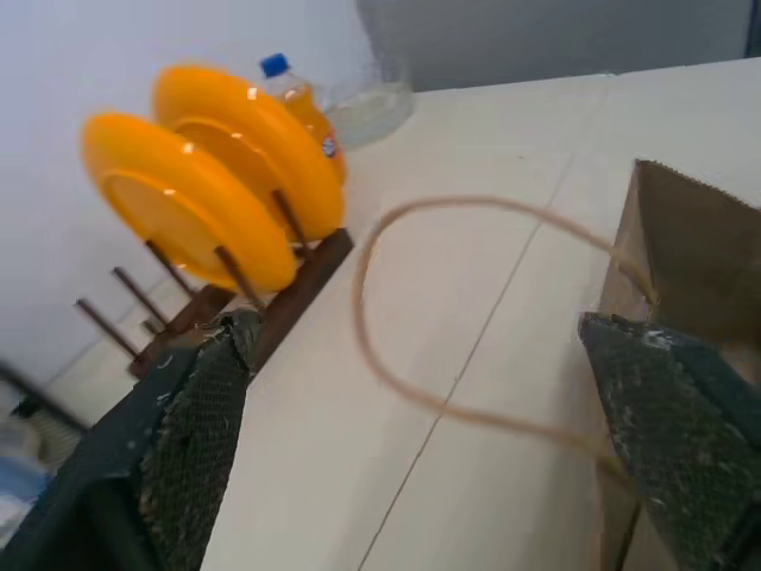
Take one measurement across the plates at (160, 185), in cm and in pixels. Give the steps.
True size ≈ 18.2 cm
Edges: (83, 128), (289, 282)
Size in pixels = √((289 - 83)² + (282 - 128)²) = 257 px
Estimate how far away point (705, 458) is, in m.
0.065
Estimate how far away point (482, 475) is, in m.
0.270
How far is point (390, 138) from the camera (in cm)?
65.0
